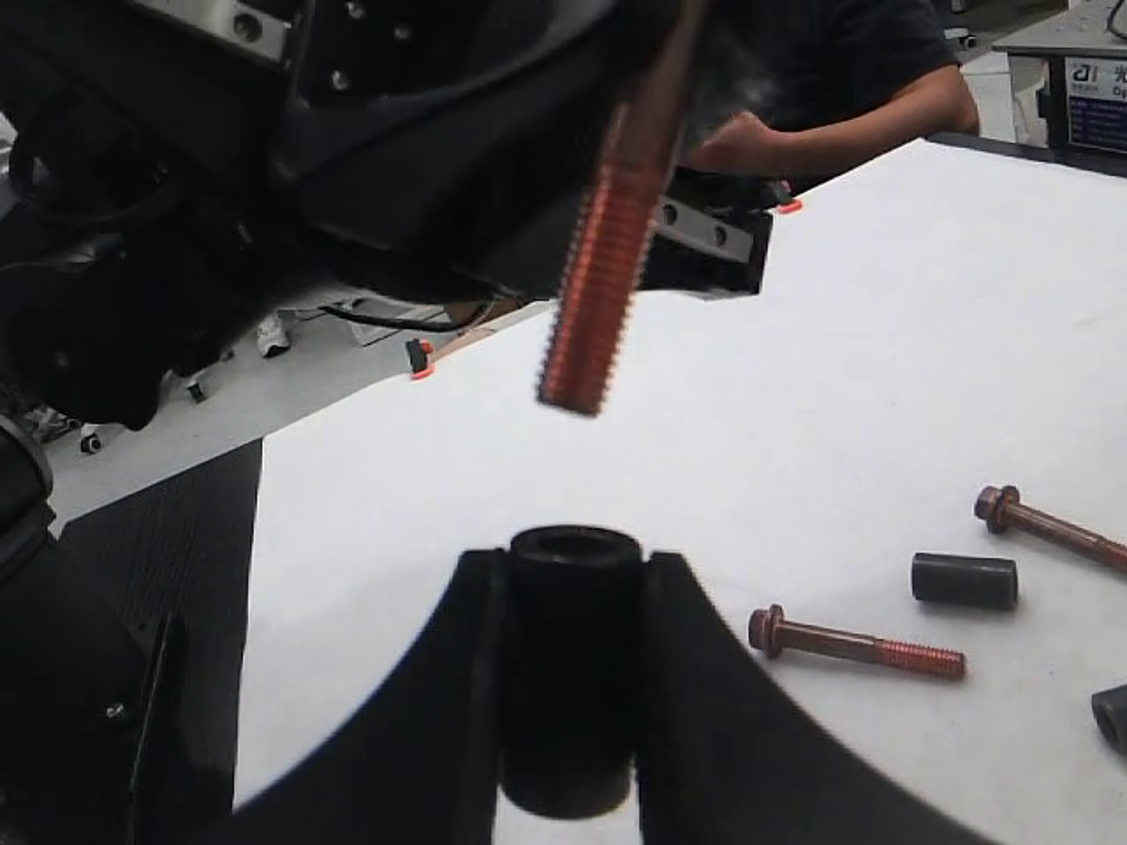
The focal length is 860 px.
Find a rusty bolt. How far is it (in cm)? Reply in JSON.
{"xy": [772, 634], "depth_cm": 32.4}
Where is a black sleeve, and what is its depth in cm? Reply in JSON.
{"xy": [886, 43], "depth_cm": 99.0}
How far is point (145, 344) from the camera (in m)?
0.225
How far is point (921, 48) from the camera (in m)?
0.978
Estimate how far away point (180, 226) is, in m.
0.207
